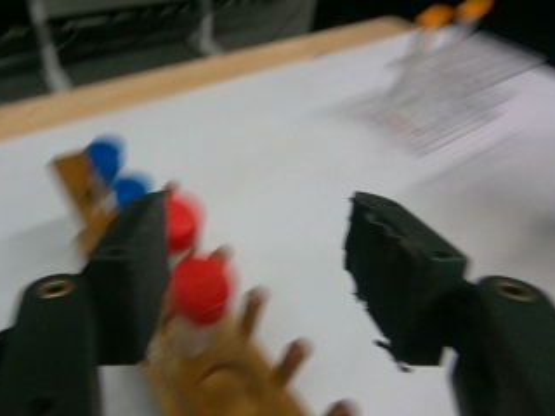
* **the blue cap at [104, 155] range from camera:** 17.5 cm.
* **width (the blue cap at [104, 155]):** 1.5 cm.
